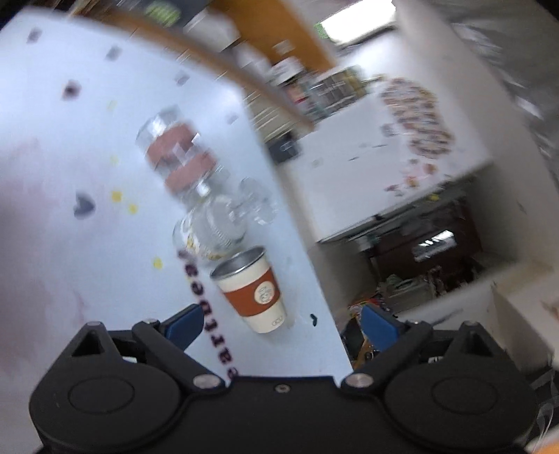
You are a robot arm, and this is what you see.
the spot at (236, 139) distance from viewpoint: 21.6 inches
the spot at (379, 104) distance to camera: 84.8 inches
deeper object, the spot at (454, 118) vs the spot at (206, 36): The spot at (454, 118)
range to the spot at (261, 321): 12.8 inches
